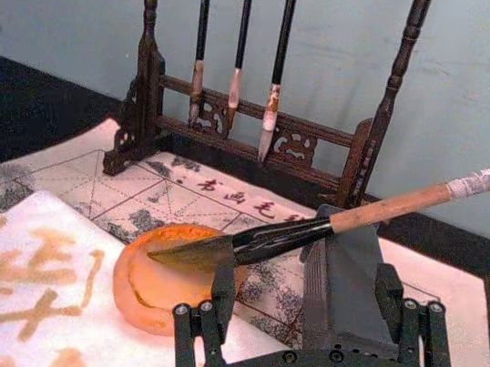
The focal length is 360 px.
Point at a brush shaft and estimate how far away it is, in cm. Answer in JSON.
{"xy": [435, 194], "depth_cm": 23.4}
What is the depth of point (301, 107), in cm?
46.7
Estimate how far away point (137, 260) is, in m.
0.264
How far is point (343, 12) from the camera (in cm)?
40.5
